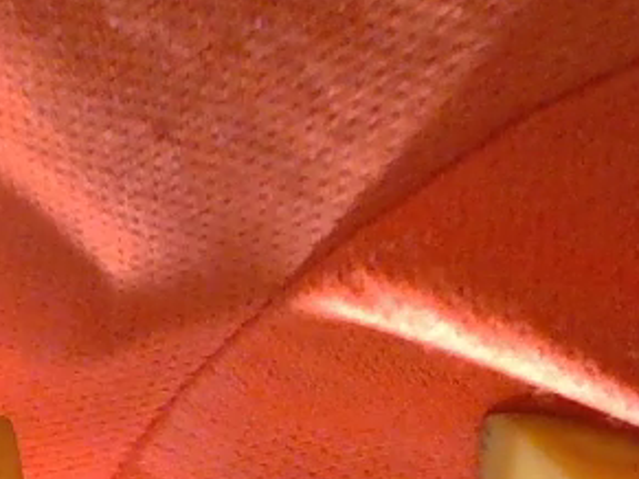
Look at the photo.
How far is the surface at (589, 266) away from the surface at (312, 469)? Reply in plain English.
It's about 4.6 cm.

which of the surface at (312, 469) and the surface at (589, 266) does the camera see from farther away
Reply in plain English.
Farther: the surface at (312, 469)

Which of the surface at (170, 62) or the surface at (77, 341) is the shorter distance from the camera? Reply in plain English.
The surface at (170, 62) is the nearer one.

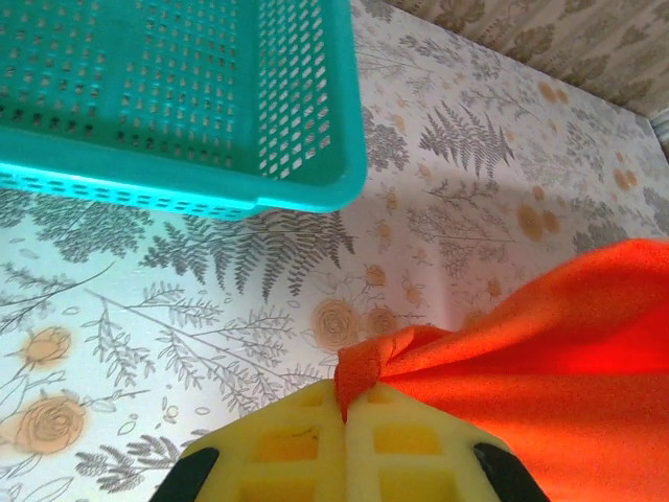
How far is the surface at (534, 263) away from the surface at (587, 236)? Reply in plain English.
It's about 13.4 cm.

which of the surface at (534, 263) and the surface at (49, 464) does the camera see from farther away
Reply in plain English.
Farther: the surface at (534, 263)

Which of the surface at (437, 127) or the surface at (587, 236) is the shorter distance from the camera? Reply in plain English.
The surface at (437, 127) is the nearer one.

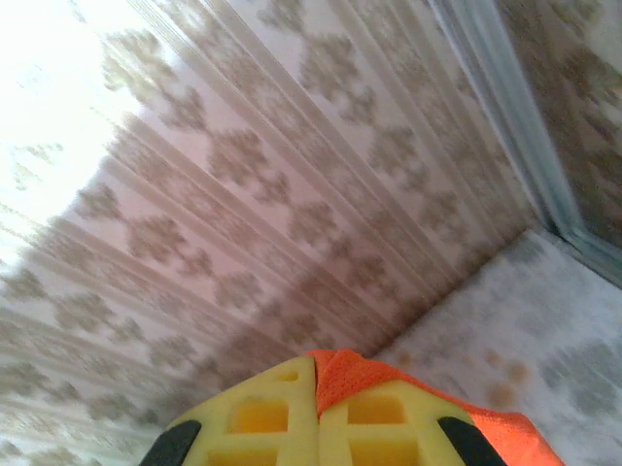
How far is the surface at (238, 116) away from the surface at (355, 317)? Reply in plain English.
It's about 37.6 cm.

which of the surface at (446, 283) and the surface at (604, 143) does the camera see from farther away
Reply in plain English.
Farther: the surface at (446, 283)

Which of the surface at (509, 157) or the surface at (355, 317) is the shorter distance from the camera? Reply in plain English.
The surface at (509, 157) is the nearer one.

